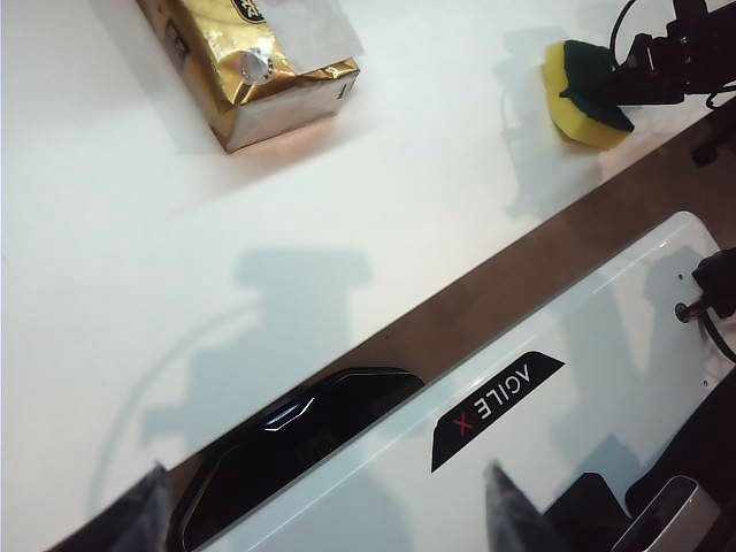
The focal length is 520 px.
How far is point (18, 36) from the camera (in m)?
0.339
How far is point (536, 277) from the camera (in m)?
0.470
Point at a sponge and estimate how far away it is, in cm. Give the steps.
Pixel: (576, 66)
Endpoints: (565, 42), (601, 147)
Span in pixels = √((601 − 565)² + (147 − 42)²) = 111 px
True span ≈ 10.6 cm
Distance from the camera = focal length × true span / span in pixels = 520 × 10.6 / 111 = 49.7 cm
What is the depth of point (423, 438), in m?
0.378
